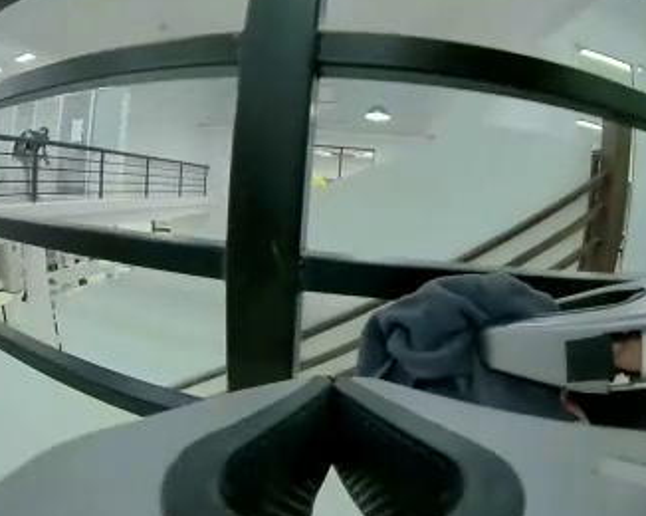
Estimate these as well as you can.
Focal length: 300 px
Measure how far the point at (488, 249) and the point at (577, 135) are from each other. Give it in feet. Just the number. 3.0
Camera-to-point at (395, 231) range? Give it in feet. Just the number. 5.3
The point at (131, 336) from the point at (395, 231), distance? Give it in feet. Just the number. 6.6
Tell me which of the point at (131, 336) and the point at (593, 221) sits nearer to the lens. point at (593, 221)
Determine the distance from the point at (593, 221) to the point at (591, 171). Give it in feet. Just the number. 1.0
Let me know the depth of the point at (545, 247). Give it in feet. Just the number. 5.0
